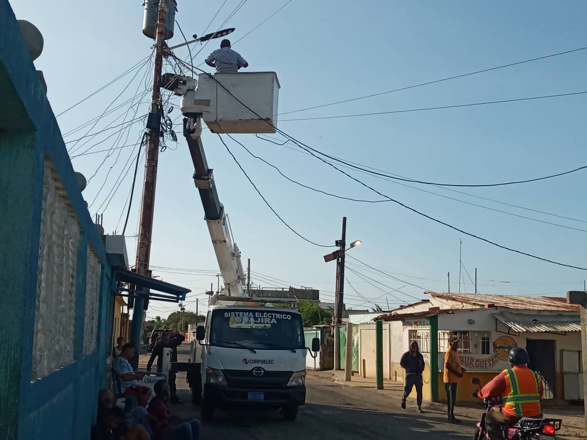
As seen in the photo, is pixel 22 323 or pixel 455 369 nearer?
pixel 22 323

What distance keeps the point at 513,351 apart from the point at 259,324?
6.53 meters

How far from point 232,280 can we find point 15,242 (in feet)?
41.1

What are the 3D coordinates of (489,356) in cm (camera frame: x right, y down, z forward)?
(510, 356, 1636)

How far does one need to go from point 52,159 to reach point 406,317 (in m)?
15.1

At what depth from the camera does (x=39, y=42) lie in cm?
436

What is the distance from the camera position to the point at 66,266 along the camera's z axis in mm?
5914

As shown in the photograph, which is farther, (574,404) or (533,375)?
(574,404)

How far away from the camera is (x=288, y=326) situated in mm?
12812

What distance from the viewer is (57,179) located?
16.9 feet

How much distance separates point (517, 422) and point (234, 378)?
6.10 metres

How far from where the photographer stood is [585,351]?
1191 centimetres

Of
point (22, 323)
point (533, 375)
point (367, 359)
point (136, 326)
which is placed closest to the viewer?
point (22, 323)

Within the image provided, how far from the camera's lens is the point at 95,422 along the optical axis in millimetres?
9172

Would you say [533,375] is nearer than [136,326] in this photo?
Yes

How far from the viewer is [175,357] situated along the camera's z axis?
17.2 metres

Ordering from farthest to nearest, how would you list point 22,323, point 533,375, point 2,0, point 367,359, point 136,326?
point 367,359 → point 136,326 → point 533,375 → point 22,323 → point 2,0

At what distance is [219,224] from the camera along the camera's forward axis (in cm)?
1513

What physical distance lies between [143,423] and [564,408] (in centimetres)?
1273

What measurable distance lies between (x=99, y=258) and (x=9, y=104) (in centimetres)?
573

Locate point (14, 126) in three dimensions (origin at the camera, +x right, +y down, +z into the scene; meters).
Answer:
(-1.76, -0.59, 3.97)

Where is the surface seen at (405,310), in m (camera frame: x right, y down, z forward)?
(4.76, 3.85, 26.77)

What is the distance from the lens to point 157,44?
47.8 feet
